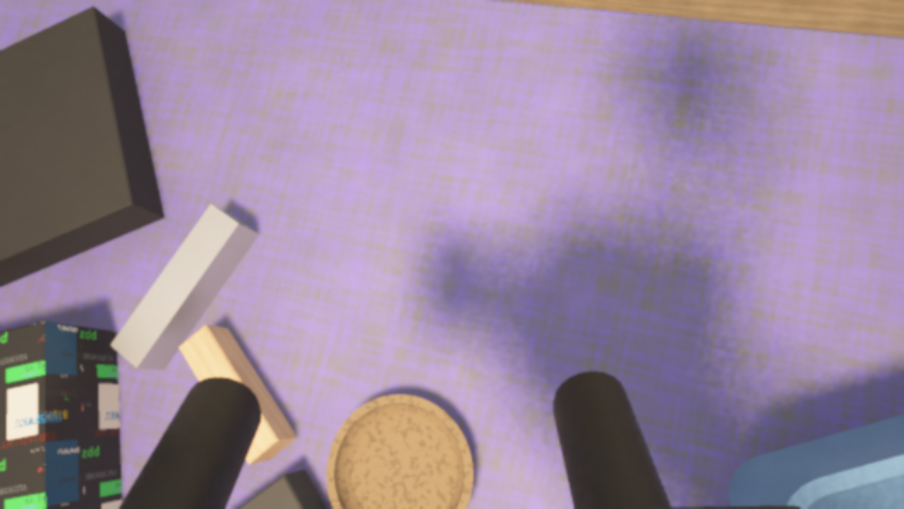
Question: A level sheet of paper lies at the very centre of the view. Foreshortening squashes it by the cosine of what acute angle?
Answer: About 18 degrees.

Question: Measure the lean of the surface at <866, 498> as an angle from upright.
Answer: About 90 degrees.

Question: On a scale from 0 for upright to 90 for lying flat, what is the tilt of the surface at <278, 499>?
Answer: About 90 degrees.

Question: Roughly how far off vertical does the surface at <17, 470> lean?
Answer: About 90 degrees.

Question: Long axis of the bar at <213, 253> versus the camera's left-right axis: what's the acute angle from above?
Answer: About 55 degrees.

